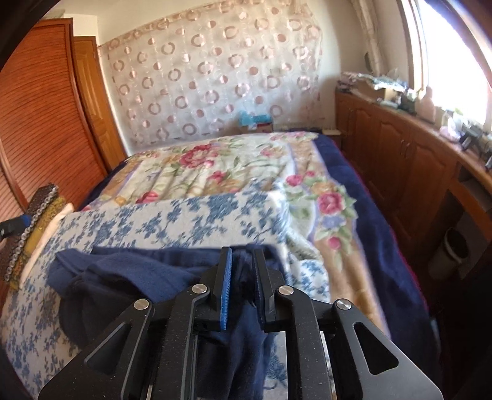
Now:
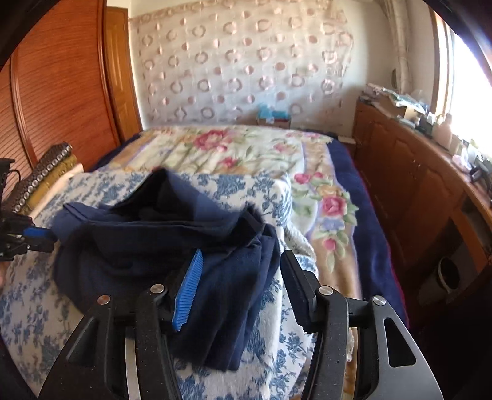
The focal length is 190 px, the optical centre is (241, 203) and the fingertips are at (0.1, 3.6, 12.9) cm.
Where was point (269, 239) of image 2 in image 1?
[273, 263]
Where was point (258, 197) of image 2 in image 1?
[253, 215]
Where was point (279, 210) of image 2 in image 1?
[277, 225]
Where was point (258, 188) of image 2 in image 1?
[252, 205]
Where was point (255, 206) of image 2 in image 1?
[252, 225]
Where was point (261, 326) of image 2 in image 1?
[279, 351]
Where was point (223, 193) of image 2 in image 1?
[217, 216]
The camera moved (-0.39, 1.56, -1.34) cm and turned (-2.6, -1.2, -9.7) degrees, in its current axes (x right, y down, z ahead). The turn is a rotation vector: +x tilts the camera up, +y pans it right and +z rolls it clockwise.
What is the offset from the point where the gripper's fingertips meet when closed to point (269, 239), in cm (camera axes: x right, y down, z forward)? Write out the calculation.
Same point in image 1: (273, 263)
Lens distortion: too large to triangulate
Estimated depth ~ 17.9 cm
Right of the camera ~ 2.8 cm
Down from the camera ~ 3.4 cm
From the fingertips = (right, down, depth) - fingertips = (2.8, 3.4, 17.9) - (0.1, 3.6, 12.9) = (2.7, -0.2, 5.0) cm
Would closing now pinch that exact spot? no
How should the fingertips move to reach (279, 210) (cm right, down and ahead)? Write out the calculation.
Same point in image 1: (277, 225)
Lens distortion: too large to triangulate
Estimated depth ~ 24.3 cm
Right of the camera = (x - centre x) * depth / focal length = (279 - 241) * 24.3 / 190 = 4.9 cm
Down from the camera = (y - centre y) * depth / focal length = (210 - 203) * 24.3 / 190 = 0.9 cm
From the fingertips = (right, down, depth) - fingertips = (4.9, 0.9, 24.3) - (0.1, 3.6, 12.9) = (4.8, -2.7, 11.4) cm
Would closing now pinch that exact spot? no
